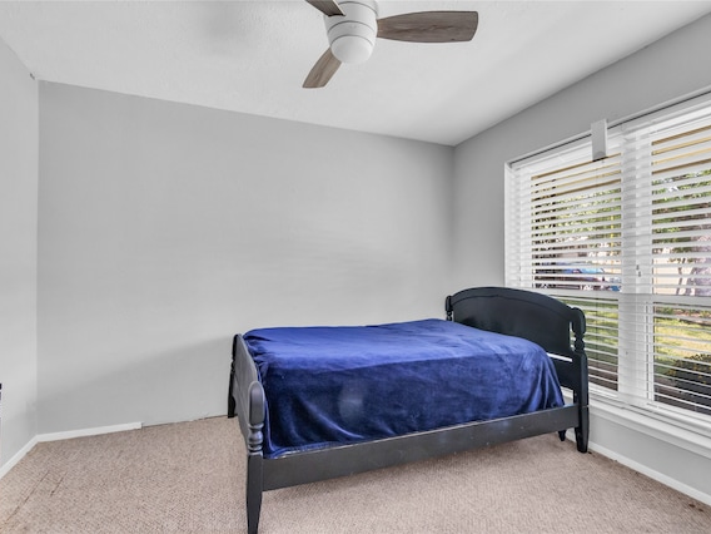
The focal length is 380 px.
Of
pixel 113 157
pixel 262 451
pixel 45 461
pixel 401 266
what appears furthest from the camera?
pixel 401 266

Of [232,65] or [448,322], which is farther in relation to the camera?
[448,322]

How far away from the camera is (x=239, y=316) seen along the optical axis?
310cm

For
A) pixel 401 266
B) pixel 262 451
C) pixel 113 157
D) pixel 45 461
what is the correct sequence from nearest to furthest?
pixel 262 451 → pixel 45 461 → pixel 113 157 → pixel 401 266

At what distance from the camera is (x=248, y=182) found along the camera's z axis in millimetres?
3170

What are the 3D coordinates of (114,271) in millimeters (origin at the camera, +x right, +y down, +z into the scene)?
(-1731, 31, 2795)

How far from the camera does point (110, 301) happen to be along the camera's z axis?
9.13 feet

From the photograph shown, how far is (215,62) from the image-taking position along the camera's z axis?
7.81 feet

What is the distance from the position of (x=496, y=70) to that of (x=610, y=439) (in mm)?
2409

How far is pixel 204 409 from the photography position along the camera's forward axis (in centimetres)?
299

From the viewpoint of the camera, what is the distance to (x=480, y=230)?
3.54 m

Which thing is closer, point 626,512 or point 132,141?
point 626,512

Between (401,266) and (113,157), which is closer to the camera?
(113,157)

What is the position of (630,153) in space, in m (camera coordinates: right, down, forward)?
(1.69, -0.69, 2.27)

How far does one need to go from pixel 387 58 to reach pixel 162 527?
2693 mm

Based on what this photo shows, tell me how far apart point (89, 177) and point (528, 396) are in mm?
3270

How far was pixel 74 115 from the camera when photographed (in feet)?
8.95

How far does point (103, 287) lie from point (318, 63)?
2.15 metres

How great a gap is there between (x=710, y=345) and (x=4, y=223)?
3.90 m

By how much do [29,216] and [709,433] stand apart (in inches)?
161

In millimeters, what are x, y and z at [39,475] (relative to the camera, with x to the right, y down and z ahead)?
(-1734, 1146, 2148)

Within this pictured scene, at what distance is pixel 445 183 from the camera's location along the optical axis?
12.8ft

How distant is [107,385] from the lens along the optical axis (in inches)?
109
